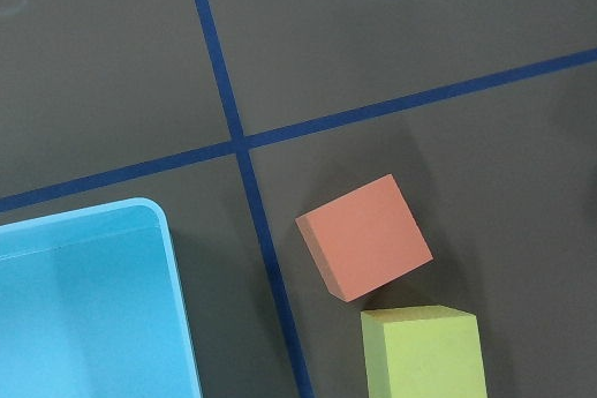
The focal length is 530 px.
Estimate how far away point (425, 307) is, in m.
0.39
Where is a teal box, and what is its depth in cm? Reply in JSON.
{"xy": [152, 241], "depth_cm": 38.8}
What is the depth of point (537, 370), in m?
0.39
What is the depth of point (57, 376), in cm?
37.3
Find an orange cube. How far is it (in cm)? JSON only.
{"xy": [363, 237], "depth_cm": 34.0}
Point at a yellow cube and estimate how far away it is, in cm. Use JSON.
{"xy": [425, 366], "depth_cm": 33.1}
